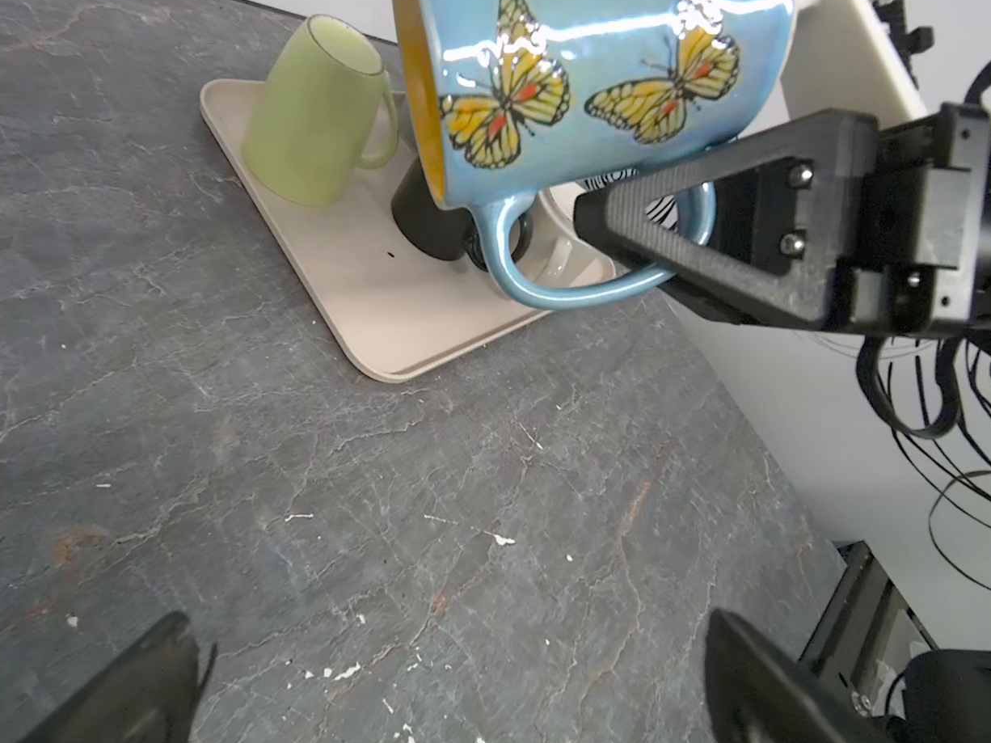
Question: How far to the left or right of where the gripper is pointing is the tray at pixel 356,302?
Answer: left 0.071 m

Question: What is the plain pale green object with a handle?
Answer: A mug

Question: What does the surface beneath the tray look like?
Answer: It is a dark grey, stone-look surface with pale veins and some small white scraps on it.

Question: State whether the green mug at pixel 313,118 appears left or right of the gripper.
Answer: left

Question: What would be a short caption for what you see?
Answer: Robot gripper holding a butterfly mug

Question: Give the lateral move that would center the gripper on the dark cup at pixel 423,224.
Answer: left 0.026 m

